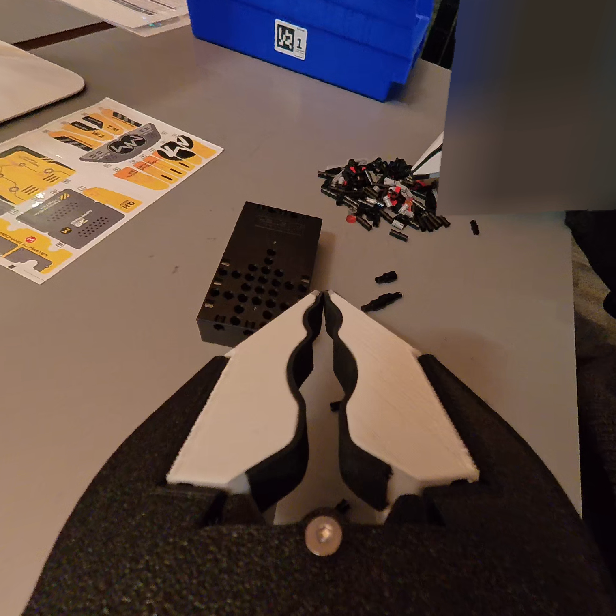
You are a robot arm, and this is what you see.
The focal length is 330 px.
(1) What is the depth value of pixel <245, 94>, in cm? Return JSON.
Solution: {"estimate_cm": 39.0}
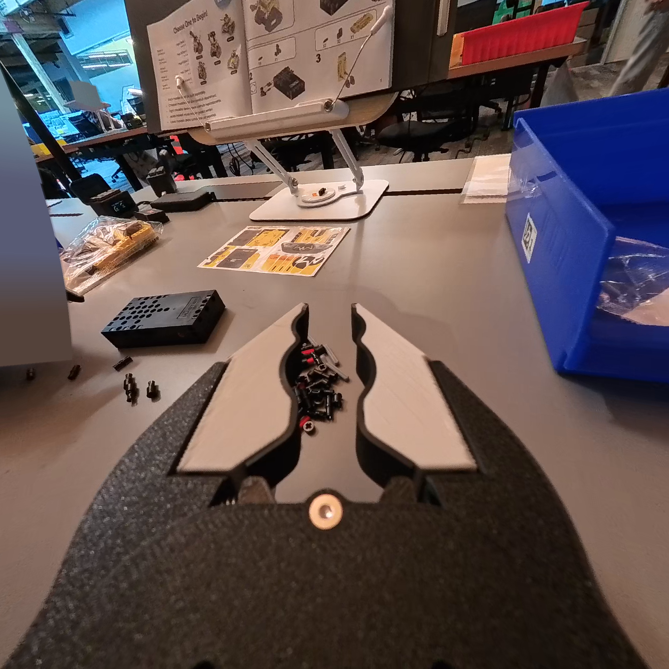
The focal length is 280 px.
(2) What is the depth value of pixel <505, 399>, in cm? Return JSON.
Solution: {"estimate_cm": 18.2}
